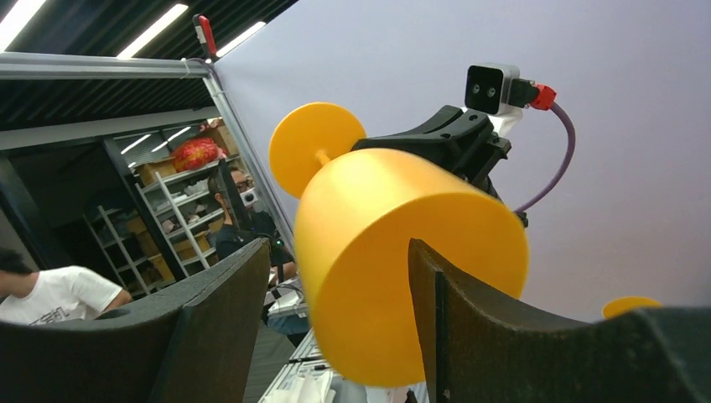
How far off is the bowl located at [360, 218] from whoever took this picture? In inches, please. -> 6.0
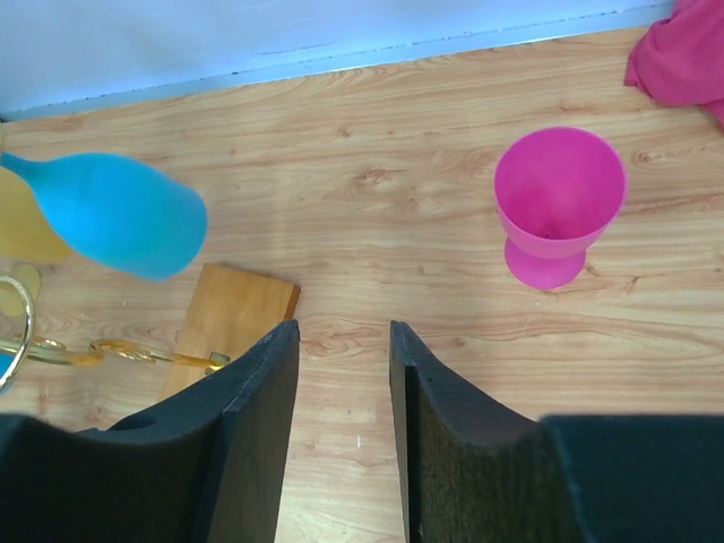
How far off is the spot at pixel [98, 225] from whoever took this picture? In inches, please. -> 12.0
